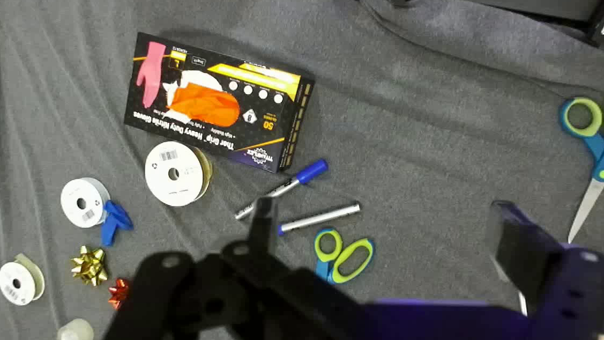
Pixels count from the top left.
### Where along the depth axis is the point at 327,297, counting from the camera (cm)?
approx. 8.8 centimeters

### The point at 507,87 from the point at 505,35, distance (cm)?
approx. 6.1 centimeters

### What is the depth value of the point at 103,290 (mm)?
approx. 707 millimeters

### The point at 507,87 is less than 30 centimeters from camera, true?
no

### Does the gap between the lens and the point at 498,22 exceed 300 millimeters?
yes

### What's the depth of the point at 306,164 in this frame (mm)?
approx. 571 millimeters

